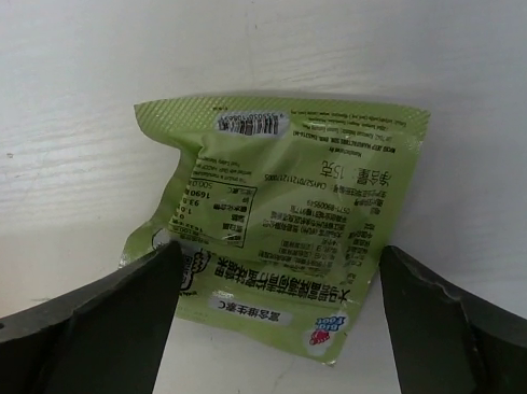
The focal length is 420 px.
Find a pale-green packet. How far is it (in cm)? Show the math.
Position in the image: (282, 199)
Edges: (218, 326), (286, 98)
Size in the image = sqrt((286 - 218)^2 + (326 - 98)^2) = 238 px
True size: about 8.5 cm
Depth = focal length * true size / size in the image = 420 * 8.5 / 238 = 15.0 cm
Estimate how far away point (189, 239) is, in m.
0.144
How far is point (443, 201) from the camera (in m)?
0.141
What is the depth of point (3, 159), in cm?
16.9
